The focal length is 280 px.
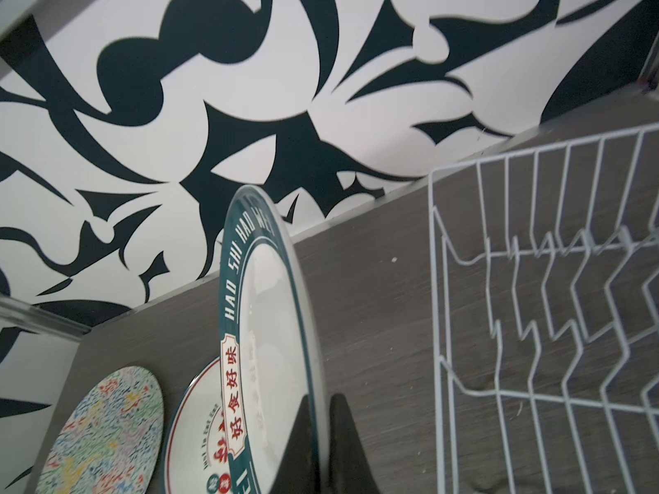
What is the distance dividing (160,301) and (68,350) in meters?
0.263

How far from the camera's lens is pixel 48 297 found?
0.572 m

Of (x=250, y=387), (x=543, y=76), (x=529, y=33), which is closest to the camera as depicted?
(x=250, y=387)

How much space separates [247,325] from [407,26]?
370mm

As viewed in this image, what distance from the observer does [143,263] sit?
54.7cm

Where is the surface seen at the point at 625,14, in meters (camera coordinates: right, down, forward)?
(0.379, -0.279, 0.369)

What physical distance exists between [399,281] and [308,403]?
33.2 cm

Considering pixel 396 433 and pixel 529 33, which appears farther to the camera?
pixel 529 33

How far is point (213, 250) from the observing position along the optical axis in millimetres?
548

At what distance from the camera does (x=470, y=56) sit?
1.233ft

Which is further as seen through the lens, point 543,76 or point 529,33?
point 543,76

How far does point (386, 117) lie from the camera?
16.41 inches

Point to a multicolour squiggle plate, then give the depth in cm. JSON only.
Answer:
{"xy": [108, 431], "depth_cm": 44.7}

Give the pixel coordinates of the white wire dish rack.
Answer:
(587,299)

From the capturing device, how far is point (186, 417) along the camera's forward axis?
14.96 inches

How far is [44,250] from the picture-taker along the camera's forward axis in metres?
0.485

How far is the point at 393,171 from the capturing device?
0.482m

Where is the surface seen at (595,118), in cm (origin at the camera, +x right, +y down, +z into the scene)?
(37.9, -17.1, 40.6)

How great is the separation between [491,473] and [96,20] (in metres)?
0.577
